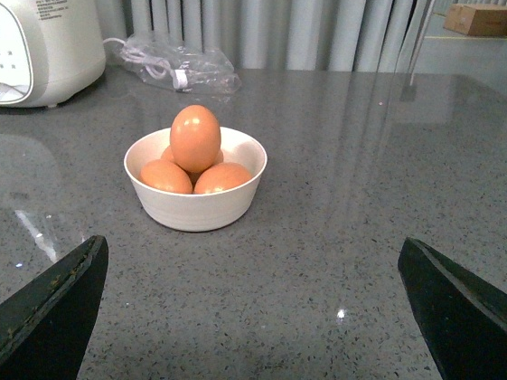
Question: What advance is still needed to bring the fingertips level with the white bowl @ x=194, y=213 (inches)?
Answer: ~5.6 in

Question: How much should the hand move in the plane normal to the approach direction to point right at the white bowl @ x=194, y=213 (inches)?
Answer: left by 1.0 in, then down by 3.8 in

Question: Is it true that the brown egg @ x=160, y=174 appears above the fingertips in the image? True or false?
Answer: true

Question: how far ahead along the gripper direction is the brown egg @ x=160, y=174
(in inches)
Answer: ~6.7 in

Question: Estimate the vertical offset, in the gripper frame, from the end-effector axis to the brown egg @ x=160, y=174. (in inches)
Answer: down by 3.1 in

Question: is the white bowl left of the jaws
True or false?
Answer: true

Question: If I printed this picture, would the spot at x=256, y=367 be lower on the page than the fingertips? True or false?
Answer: true

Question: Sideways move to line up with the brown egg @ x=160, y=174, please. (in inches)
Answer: left by 2.2 in

